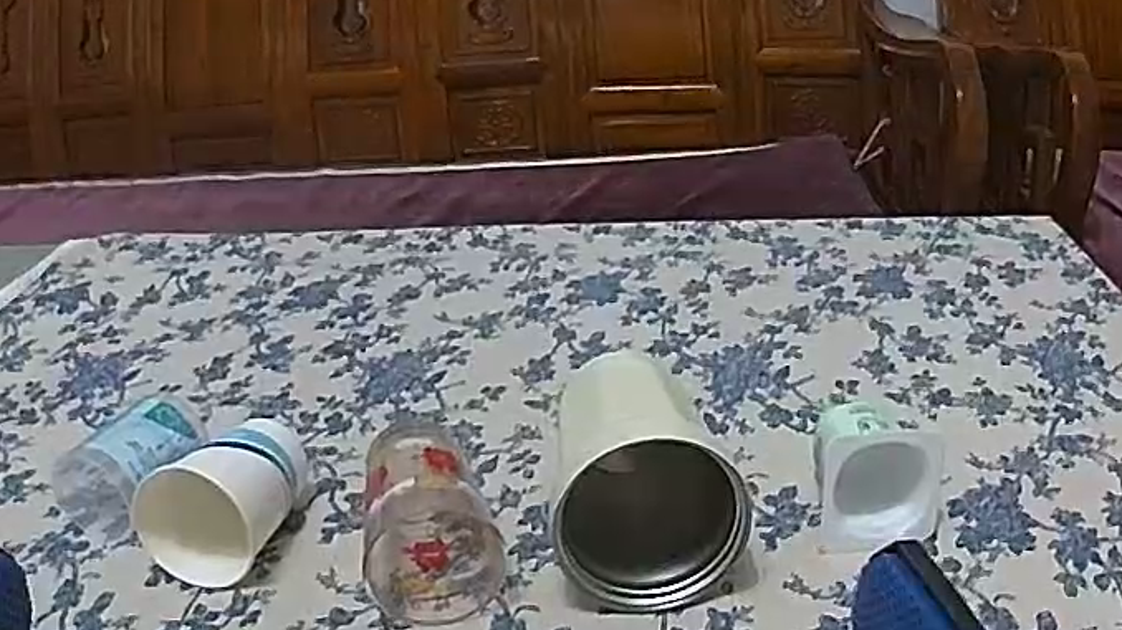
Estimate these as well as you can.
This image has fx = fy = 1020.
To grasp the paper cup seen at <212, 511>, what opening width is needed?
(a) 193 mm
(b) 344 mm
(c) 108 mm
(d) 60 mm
d
